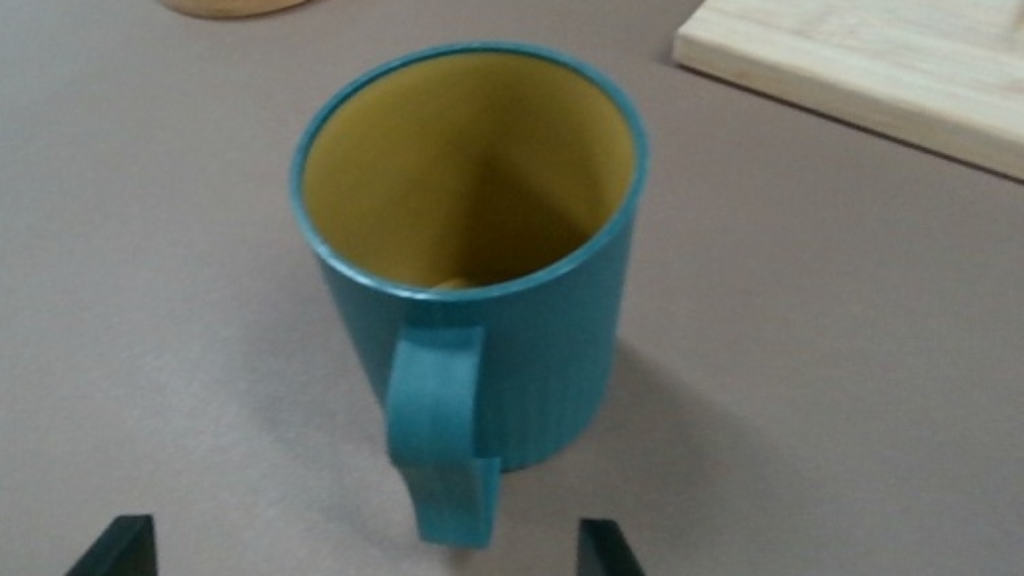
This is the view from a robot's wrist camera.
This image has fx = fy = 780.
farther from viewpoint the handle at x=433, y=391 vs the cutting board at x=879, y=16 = The cutting board.
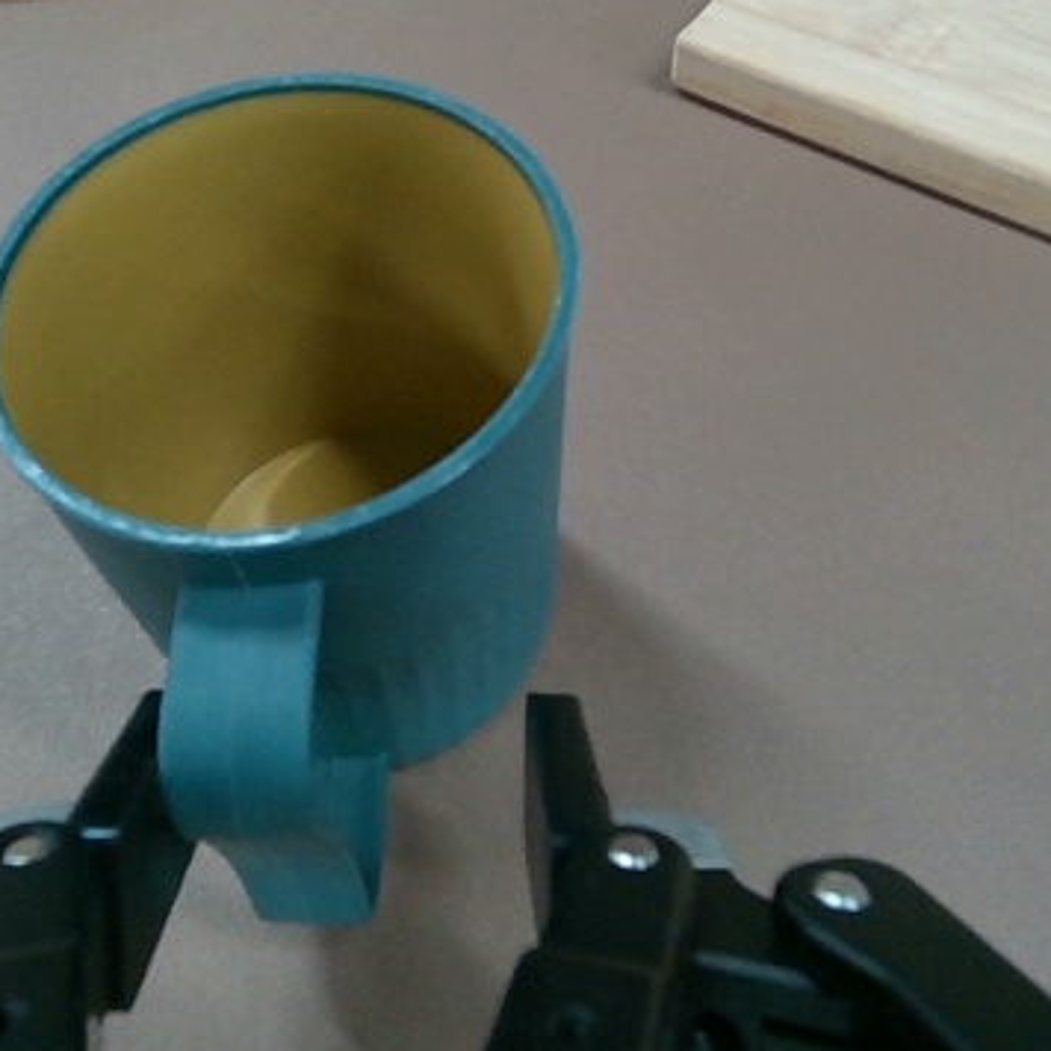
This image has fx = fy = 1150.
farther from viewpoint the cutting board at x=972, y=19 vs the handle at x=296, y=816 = The cutting board.
